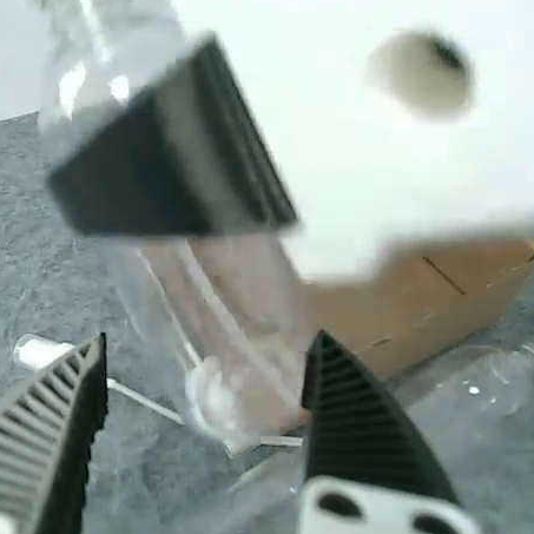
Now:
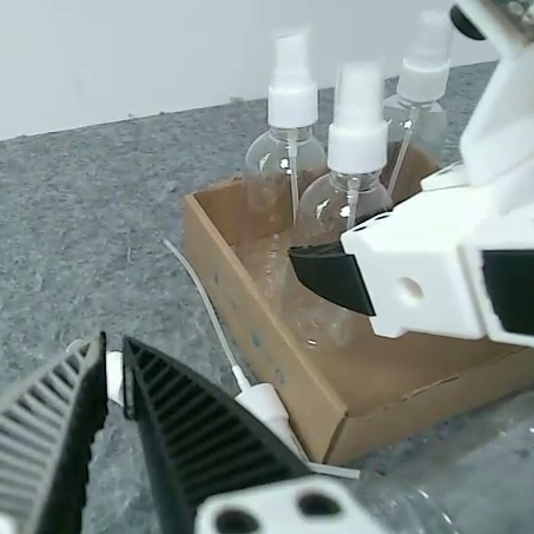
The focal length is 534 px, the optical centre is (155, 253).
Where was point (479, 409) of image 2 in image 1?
[416, 366]
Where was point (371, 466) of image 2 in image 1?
hidden
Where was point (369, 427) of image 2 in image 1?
hidden
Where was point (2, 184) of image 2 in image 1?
out of view
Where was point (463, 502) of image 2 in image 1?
hidden
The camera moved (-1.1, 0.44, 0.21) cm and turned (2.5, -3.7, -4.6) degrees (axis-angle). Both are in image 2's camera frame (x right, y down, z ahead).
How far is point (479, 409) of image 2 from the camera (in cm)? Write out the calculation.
Same point in image 1: (416, 366)
Lens distortion: small
With the camera's turn undone = (416, 366) rotated by (-2.5, 3.7, 4.6) degrees = (452, 418)
Disparity in x = 452 - 479 = -27 px
Pixels from centre = 452 - 155 = 297 px
Depth = (focal length × move right - pixels from centre × move ahead) / disparity = (534 × (-1.1) - 297 × 0.21) / (-27) = (-587.4 - 62.37) / (-27) = -649.77 / (-27) = 24.1 cm
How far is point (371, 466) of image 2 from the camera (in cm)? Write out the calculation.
Same point in image 1: hidden, so can't triangulate
Depth ≈ 21.9 cm
